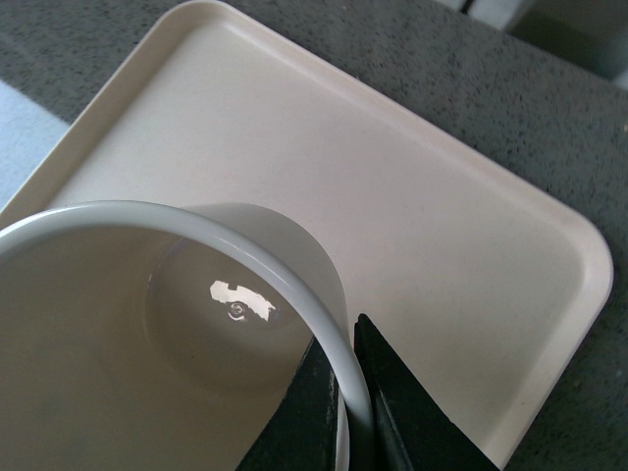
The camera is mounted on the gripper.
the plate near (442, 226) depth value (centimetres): 22.2
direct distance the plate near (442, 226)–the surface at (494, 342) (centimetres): 6.9
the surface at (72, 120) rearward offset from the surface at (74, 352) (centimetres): 13.7
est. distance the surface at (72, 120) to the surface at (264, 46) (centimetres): 13.5
